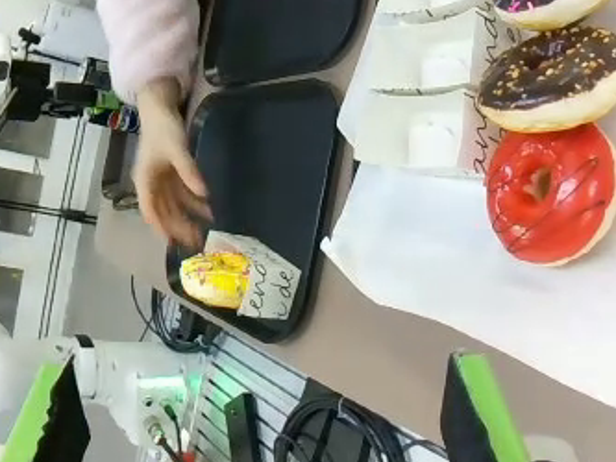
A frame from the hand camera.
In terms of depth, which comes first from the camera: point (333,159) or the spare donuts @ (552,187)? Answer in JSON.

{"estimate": "spare donuts @ (552,187)"}

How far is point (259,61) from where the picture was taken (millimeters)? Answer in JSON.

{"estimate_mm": 714}

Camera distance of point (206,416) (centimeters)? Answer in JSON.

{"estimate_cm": 94.4}

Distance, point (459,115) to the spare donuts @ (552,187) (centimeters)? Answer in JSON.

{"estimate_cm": 7.1}

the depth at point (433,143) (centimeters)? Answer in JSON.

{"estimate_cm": 40.3}

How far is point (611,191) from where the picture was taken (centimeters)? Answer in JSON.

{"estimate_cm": 32.4}

